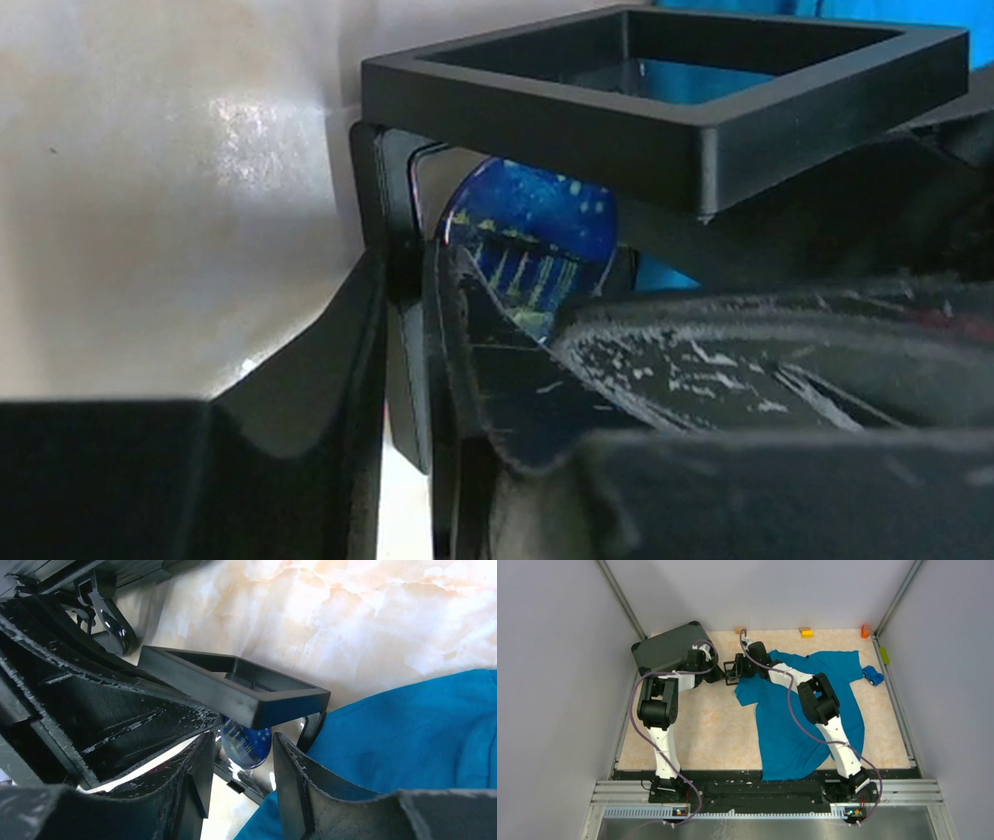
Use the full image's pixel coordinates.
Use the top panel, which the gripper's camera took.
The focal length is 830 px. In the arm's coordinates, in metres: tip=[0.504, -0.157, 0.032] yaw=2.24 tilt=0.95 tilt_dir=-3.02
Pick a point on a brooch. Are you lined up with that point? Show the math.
Brooch: at (529, 238)
Spot straight below the gripper: (415, 268)
Gap right in the image ≈ 0.023 m
Gap up in the image ≈ 0.003 m
Image right, in the arm's axes = (cos(yaw), sin(yaw)) = (cos(2.24), sin(2.24)) = (-0.620, 0.784)
Image up, in the arm's axes = (-sin(yaw), cos(yaw)) = (-0.784, -0.620)
Move = gap right × image right + gap up × image up = 0.023 × (-0.620, 0.784) + 0.003 × (-0.784, -0.620) = (-0.017, 0.016) m
New position = tip + move = (0.504, -0.157) + (-0.017, 0.016) = (0.487, -0.141) m
Distance to move = √((-0.017)² + 0.016²) = 0.023 m
Lined up (within 0.02 m)? 0.023 ≥ 0.02, so no
